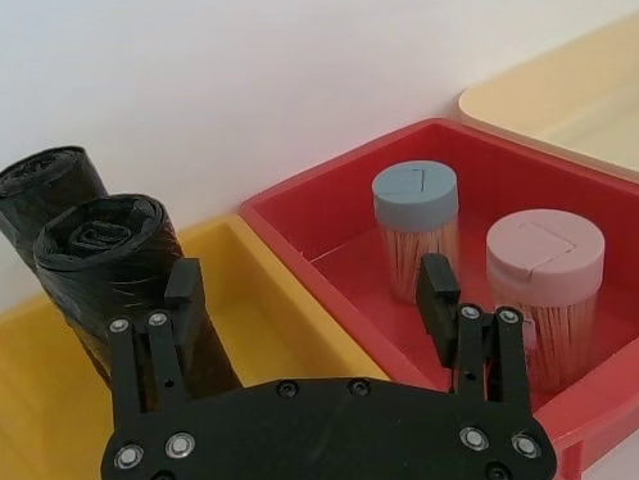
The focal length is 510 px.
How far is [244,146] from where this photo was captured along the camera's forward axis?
13.77 inches

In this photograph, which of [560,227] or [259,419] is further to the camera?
[560,227]

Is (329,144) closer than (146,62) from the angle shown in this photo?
No

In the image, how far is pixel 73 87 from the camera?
27.7 cm

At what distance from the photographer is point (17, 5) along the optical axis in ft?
0.806

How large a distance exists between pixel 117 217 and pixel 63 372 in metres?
0.214

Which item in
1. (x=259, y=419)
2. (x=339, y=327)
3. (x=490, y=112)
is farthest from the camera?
(x=490, y=112)

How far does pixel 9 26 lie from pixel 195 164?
0.132 metres

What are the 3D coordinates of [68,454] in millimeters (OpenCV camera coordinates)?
(-150, 129, 297)

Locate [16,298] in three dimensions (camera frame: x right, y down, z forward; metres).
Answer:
(-0.197, 0.038, 0.318)

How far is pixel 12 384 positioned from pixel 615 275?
15.01 inches

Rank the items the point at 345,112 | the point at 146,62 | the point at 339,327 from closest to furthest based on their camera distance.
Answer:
the point at 339,327 < the point at 146,62 < the point at 345,112

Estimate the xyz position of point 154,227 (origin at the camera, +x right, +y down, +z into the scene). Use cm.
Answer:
(-5.3, -0.4, 15.8)

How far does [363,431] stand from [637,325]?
26.4 centimetres

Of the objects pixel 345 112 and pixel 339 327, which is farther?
pixel 345 112

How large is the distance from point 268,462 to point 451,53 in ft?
1.279

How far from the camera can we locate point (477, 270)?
1.191 ft

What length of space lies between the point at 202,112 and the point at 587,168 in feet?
0.792

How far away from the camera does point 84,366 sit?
1.116 ft

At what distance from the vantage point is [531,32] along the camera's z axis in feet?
1.497

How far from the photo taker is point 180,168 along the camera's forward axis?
33.4 cm

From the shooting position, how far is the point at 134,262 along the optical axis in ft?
0.501

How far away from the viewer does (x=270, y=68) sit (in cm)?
33.3
